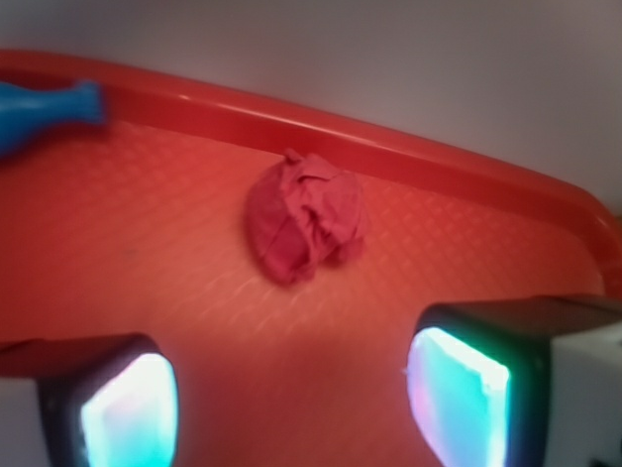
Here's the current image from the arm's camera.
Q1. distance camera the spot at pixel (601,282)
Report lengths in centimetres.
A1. 17.8 centimetres

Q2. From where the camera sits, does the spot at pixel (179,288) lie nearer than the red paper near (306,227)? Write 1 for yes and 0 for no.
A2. 0

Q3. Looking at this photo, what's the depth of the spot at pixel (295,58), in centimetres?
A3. 13.0 centimetres

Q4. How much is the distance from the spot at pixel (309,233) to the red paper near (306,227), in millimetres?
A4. 2 millimetres

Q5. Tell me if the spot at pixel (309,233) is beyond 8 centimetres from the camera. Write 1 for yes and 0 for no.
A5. 1

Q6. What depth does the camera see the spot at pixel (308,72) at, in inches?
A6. 5.3 inches

